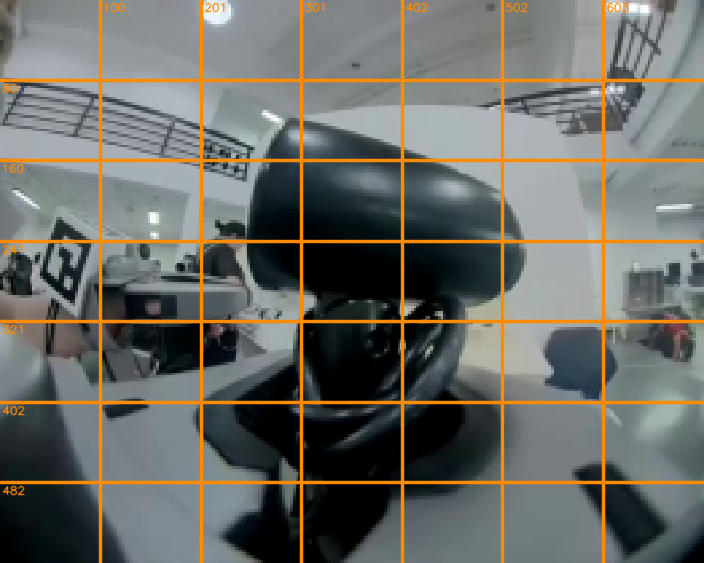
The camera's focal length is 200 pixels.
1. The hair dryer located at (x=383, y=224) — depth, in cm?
approx. 7.6 cm
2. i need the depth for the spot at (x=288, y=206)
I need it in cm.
approx. 6.7 cm
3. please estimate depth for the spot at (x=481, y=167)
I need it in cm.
approx. 96.6 cm
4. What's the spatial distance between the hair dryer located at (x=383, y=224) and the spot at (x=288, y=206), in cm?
approx. 3.7 cm
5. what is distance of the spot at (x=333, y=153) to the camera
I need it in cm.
approx. 6.8 cm
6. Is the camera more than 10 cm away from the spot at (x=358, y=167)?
no
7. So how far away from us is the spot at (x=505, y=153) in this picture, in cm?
approx. 88.0 cm
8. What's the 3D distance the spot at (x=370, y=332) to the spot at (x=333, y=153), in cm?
approx. 7.6 cm
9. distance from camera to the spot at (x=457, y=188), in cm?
approx. 8.2 cm
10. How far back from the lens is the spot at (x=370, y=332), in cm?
approx. 8.8 cm
